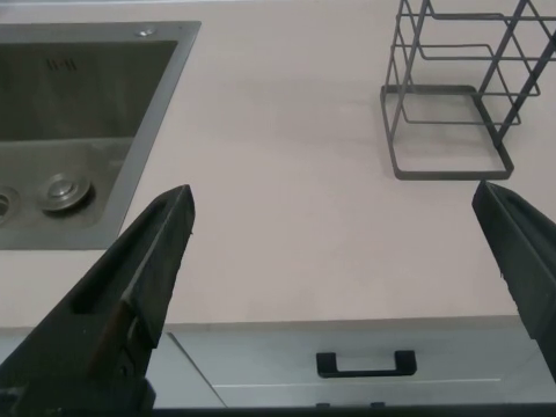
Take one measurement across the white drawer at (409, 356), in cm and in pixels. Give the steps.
Real size ~ 37.6 cm
Edge pixels: (191, 358), (531, 356)
Size in pixels = sqrt((531 - 191)**2 + (358 - 356)**2) = 340 px
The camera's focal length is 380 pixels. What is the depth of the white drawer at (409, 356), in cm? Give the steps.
Depth = focal length * real size / size in pixels = 380 * 37.6 / 340 = 42.0 cm
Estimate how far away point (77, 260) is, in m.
0.33
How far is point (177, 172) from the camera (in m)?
0.40
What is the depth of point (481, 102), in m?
0.47
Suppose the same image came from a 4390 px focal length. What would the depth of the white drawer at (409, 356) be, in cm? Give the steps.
Depth = focal length * real size / size in pixels = 4390 * 37.6 / 340 = 485.5 cm
